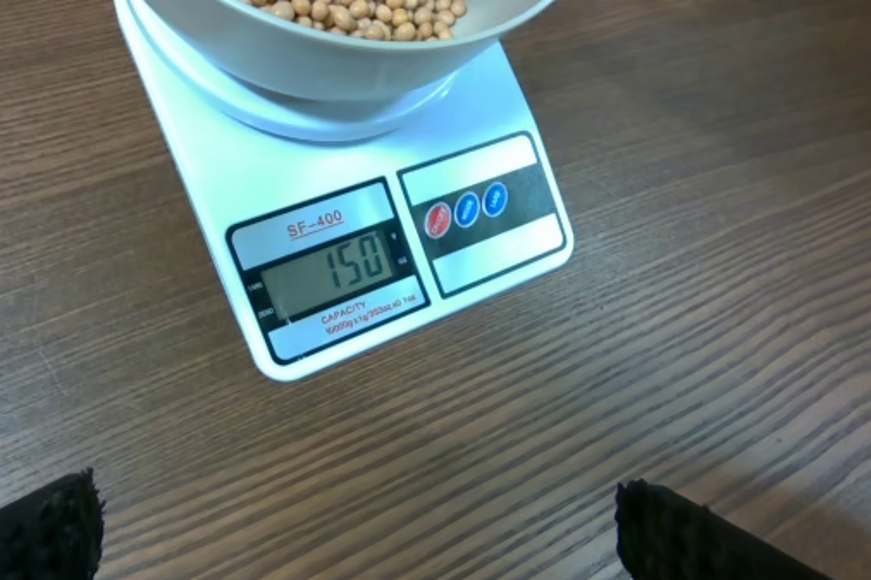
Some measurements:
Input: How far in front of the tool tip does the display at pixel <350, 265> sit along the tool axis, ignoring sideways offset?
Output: About 13.4 cm.
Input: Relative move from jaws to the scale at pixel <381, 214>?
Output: 0.3 cm right, 0.9 cm up and 14.7 cm forward to reach the scale at pixel <381, 214>.
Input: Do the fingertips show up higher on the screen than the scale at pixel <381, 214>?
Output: No.
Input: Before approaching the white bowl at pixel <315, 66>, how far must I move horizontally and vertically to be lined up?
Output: Move the gripper 1.5 cm left and 6.5 cm up.
